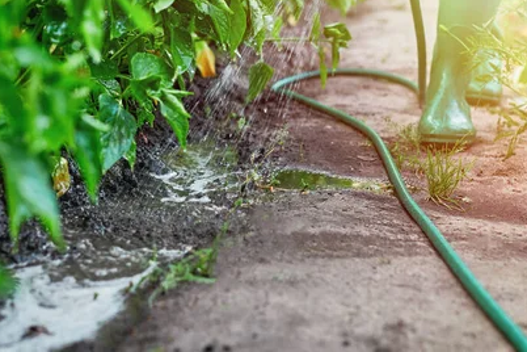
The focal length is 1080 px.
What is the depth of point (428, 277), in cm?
130.8
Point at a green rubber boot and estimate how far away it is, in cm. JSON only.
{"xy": [455, 33], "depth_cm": 181.1}
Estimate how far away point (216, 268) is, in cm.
131.3
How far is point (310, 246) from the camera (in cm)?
136.7
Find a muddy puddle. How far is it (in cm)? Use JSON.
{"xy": [319, 181], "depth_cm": 161.2}
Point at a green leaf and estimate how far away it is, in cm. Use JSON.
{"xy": [28, 189], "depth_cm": 106.4}
